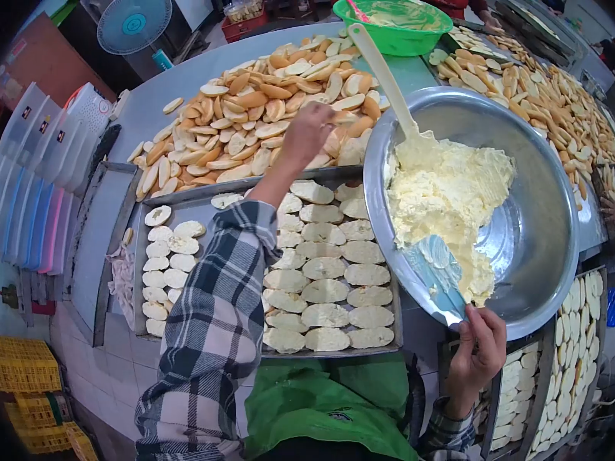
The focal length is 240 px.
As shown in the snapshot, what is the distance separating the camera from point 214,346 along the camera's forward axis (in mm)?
196

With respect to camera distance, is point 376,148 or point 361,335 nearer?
point 376,148

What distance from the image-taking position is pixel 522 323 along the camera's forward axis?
0.731ft

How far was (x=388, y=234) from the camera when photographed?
0.311 metres

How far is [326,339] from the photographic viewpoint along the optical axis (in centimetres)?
40.4

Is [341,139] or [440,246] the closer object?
[440,246]

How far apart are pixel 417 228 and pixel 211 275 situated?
0.381 metres

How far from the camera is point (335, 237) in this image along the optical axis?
1.479 feet

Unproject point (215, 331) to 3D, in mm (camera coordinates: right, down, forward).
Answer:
(-93, 100, 208)

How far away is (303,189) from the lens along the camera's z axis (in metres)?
0.489

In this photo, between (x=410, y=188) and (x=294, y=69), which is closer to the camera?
(x=410, y=188)

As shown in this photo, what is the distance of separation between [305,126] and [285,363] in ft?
1.564

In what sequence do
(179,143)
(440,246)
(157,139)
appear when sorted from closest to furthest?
(440,246) → (179,143) → (157,139)

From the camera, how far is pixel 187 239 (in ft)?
1.688

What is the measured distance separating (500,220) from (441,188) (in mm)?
194

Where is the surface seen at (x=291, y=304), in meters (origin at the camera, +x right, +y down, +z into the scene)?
(-0.031, 0.141, 0.439)

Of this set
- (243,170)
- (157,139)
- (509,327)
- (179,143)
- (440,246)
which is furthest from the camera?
(157,139)

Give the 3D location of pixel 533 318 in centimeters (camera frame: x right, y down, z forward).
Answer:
(34.4, 13.5, 21.6)

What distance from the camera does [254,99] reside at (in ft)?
1.719

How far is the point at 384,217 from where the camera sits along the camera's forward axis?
31.9 cm

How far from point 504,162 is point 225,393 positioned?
0.669 meters

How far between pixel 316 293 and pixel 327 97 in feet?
1.594

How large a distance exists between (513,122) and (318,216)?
505 millimetres
